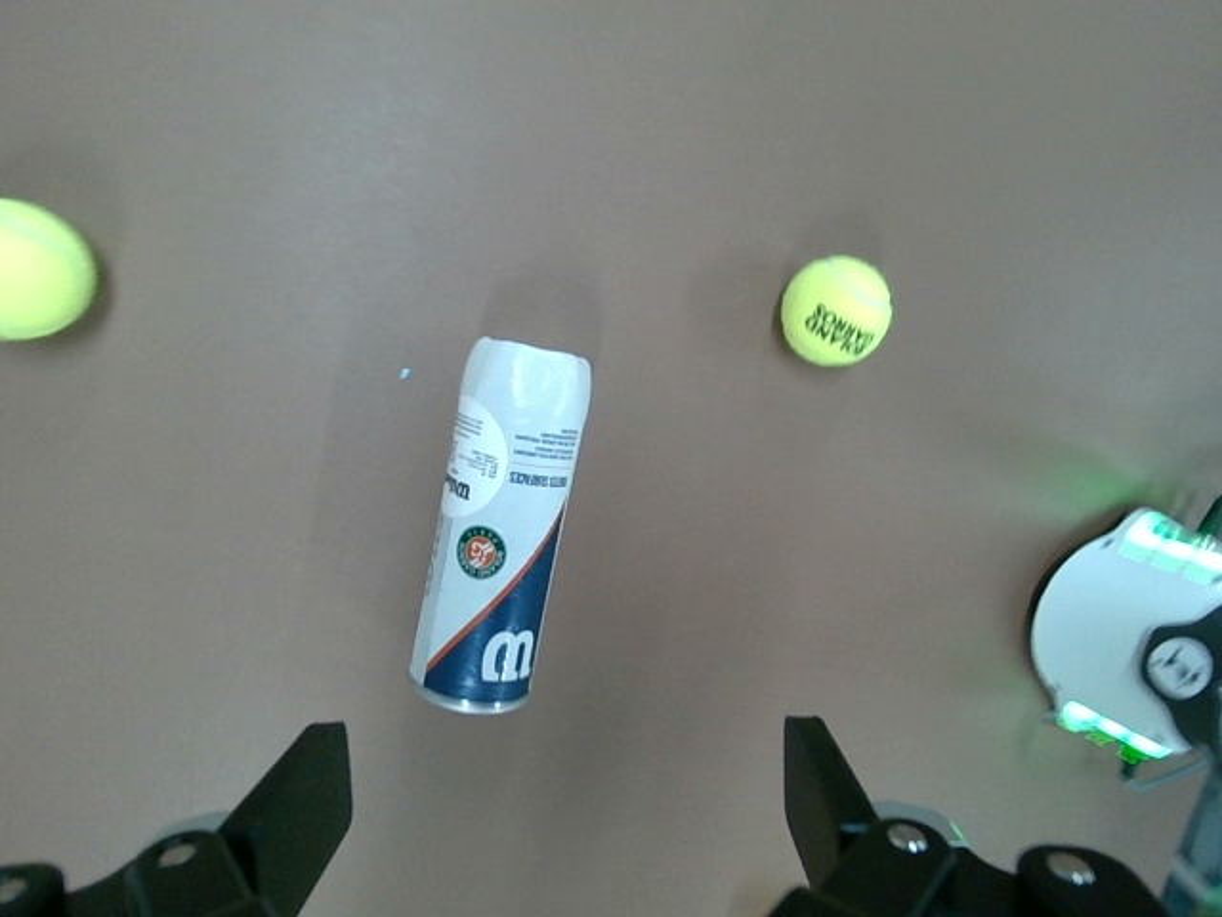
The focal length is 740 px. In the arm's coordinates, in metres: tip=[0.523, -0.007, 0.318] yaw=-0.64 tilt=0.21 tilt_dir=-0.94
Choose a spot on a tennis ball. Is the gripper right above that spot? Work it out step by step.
Tennis ball: pixel (837, 300)
Spot straight below the gripper: (498, 490)
Offset right in the picture ≈ 0.209 m
Offset up in the picture ≈ 0.102 m
Picture right, in the arm's axes = (cos(yaw), sin(yaw)) = (cos(-0.64), sin(-0.64)) = (0.802, -0.597)
Picture up, in the arm's axes = (-sin(yaw), cos(yaw)) = (0.597, 0.802)
Move = offset right × picture right + offset up × picture up = 0.209 × (0.802, -0.597) + 0.102 × (0.597, 0.802) = (0.229, -0.043) m
New position = tip + move = (0.523, -0.007) + (0.229, -0.043) = (0.752, -0.050) m
Distance to move = √(0.229² + (-0.043)²) = 0.233 m
Lined up (within 0.02 m)? 0.233 ≥ 0.02, so no
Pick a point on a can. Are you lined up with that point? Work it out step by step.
Can: pixel (524, 400)
Spot straight below the gripper: (498, 490)
Offset right in the picture ≈ 0.016 m
Offset up in the picture ≈ 0.049 m
Picture right, in the arm's axes = (cos(yaw), sin(yaw)) = (cos(-0.64), sin(-0.64)) = (0.802, -0.597)
Picture up, in the arm's axes = (-sin(yaw), cos(yaw)) = (0.597, 0.802)
Move = offset right × picture right + offset up × picture up = 0.016 × (0.802, -0.597) + 0.049 × (0.597, 0.802) = (0.042, 0.030) m
New position = tip + move = (0.523, -0.007) + (0.042, 0.030) = (0.565, 0.023) m
Distance to move = √(0.042² + 0.030²) = 0.052 m
Lined up (within 0.02 m)? 0.052 ≥ 0.02, so no
